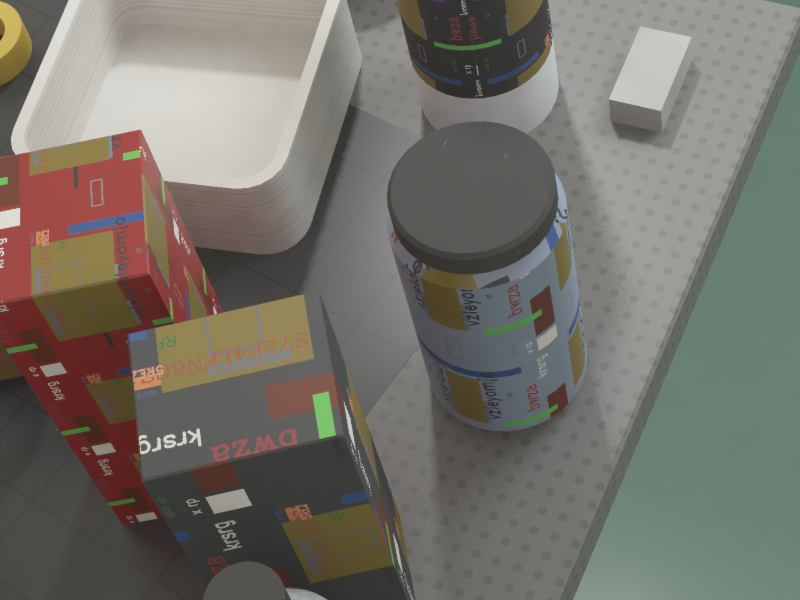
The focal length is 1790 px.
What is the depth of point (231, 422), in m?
0.658
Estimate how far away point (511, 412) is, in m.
0.844
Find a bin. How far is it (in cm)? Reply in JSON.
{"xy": [207, 104], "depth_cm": 100.2}
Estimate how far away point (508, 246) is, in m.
0.740
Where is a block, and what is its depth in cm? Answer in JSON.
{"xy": [650, 79], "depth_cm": 94.3}
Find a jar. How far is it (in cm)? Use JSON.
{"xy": [489, 273], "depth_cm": 75.2}
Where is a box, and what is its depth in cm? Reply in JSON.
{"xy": [266, 451], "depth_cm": 64.9}
